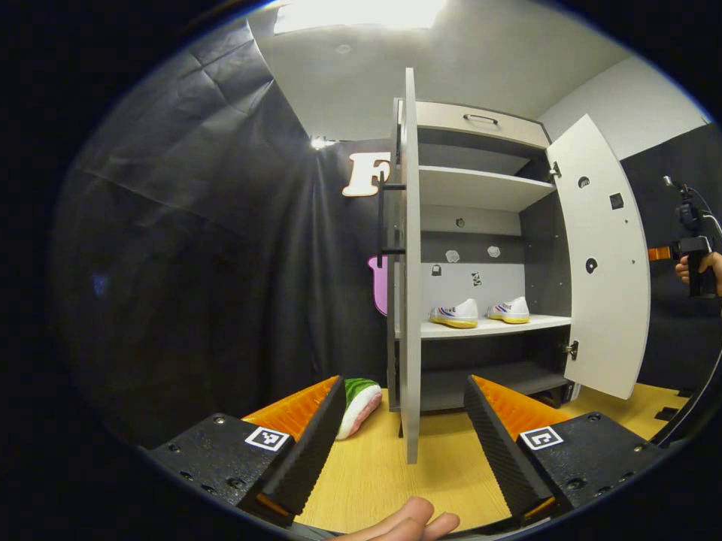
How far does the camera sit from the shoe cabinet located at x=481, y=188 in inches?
Approx. 24.2 in.

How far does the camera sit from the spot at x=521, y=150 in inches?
Approx. 21.8 in.

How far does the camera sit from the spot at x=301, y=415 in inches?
Approx. 3.9 in.

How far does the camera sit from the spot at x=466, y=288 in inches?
Approx. 29.2 in.

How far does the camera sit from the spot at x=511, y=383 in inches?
Approx. 19.9 in.

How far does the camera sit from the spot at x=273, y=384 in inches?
Approx. 29.3 in.

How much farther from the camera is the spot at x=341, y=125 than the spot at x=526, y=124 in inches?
Approx. 25.8 in.

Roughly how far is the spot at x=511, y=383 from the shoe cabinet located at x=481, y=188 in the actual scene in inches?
Approx. 26.1 in.

